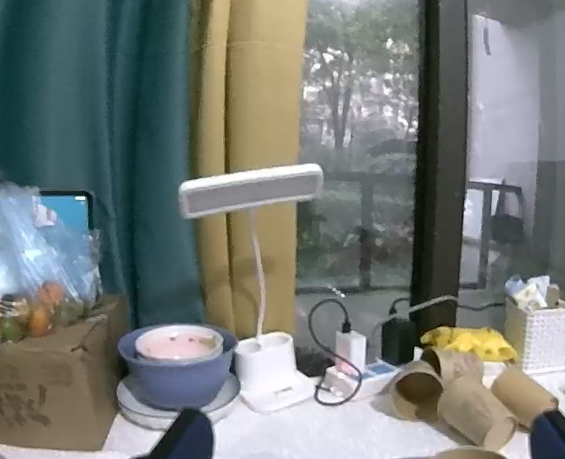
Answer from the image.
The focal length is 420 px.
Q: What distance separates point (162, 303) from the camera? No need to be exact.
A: 62 centimeters
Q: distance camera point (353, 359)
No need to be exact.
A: 58 centimeters
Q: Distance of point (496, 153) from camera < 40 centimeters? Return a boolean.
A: false
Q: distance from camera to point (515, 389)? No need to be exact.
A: 45 centimeters
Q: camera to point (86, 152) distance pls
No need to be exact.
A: 59 centimeters
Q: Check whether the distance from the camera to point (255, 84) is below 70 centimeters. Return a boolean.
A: true
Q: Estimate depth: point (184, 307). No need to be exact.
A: 62 centimeters
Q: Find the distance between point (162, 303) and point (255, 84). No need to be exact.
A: 34 centimeters
